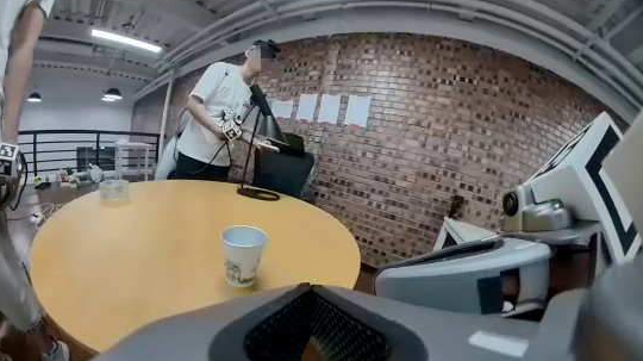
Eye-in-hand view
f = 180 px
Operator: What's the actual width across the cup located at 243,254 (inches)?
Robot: 2.3 inches
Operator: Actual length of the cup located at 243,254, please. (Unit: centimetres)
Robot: 10.6 centimetres
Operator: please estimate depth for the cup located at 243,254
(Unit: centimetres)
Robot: 26.5 centimetres
